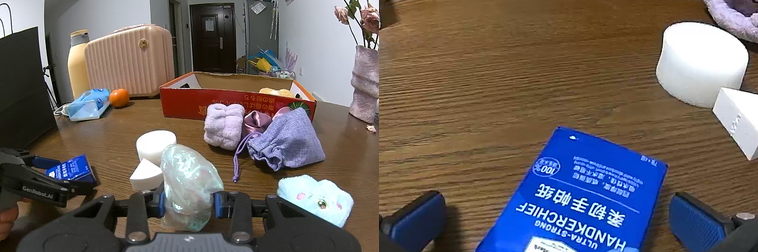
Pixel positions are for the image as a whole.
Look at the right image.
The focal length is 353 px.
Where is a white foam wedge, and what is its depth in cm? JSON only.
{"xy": [751, 122], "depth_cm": 17.0}
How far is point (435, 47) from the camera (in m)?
0.260
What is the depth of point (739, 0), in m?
0.275
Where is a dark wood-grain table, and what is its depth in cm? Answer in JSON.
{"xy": [476, 80], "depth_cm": 22.9}
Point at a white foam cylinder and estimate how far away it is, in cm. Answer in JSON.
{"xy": [701, 64], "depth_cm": 19.2}
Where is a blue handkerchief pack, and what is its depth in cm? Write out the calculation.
Location: (579, 211)
Opposite edges: (510, 198), (642, 245)
Size in the image = √((642 - 510)² + (245 - 198)²) = 140 px
Actual size ≈ 5.2 cm
Depth = focal length · actual size / size in the image = 353 · 5.2 / 140 = 13.1 cm
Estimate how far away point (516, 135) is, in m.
0.191
